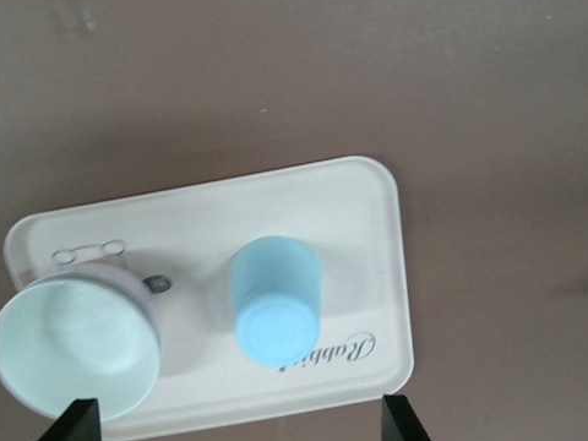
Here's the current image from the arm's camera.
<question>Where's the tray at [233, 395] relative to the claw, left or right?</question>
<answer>left</answer>
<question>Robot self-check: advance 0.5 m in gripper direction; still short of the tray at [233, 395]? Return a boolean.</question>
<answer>false</answer>
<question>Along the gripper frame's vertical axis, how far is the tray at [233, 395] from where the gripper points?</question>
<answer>down 0.112 m</answer>
